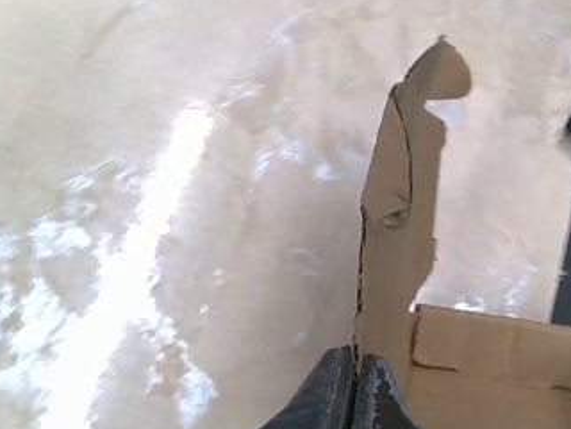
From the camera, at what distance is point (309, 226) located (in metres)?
0.308

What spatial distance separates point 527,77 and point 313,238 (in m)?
0.147

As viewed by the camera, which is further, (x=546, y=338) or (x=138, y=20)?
(x=138, y=20)

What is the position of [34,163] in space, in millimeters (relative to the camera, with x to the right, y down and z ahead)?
(-99, -20, 298)

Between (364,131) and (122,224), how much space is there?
11.6cm

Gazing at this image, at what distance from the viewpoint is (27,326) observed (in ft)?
0.911

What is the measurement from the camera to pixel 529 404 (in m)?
0.247

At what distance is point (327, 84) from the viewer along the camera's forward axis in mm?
331

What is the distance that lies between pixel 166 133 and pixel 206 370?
0.337 ft

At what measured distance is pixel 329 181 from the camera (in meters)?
0.316

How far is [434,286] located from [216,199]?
0.337ft

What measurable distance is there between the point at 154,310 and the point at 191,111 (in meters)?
0.089

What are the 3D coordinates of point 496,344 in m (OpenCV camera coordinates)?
(0.083, 0.051, 0.265)

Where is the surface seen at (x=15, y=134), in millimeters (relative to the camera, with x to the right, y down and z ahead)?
(-107, -31, 301)

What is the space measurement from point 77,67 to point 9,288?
98 mm

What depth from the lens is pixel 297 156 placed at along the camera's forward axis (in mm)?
317

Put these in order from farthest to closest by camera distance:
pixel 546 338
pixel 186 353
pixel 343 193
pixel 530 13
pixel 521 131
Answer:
pixel 530 13
pixel 521 131
pixel 343 193
pixel 186 353
pixel 546 338

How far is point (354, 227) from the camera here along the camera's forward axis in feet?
1.019

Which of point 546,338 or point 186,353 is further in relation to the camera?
point 186,353

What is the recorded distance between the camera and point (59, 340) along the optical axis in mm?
277

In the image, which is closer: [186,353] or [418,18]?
[186,353]

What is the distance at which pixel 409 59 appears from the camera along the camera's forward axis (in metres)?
0.343

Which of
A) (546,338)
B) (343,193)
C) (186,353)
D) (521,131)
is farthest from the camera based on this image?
(521,131)
